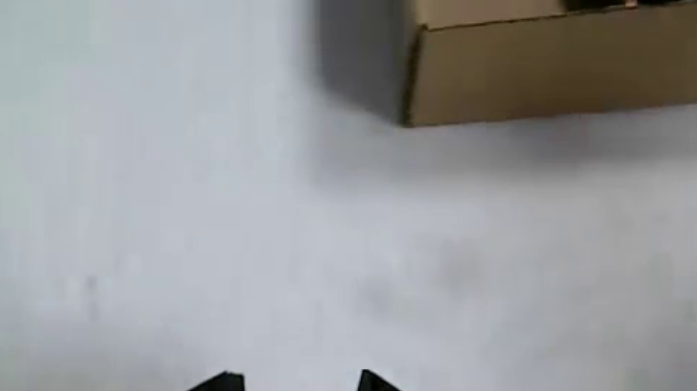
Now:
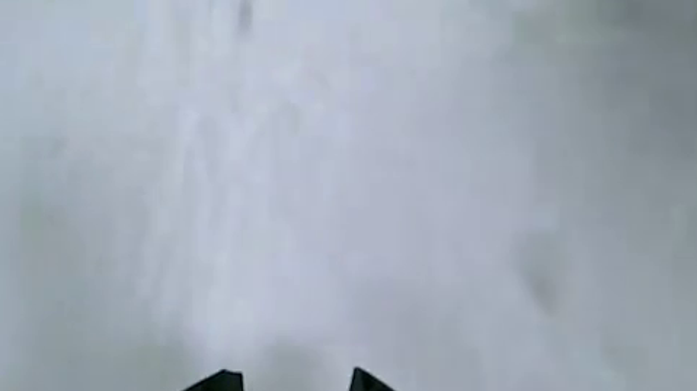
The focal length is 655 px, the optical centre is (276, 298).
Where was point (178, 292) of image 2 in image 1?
out of view
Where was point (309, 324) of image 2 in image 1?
out of view
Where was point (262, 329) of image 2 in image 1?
out of view
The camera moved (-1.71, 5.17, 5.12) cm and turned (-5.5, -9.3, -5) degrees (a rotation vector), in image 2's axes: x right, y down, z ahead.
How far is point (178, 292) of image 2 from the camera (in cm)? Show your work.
Same point in image 1: out of view, so can't triangulate
Depth by eye ≈ 16.7 cm
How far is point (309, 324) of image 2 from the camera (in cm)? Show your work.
Same point in image 1: out of view, so can't triangulate
Depth by eye ≈ 15.6 cm
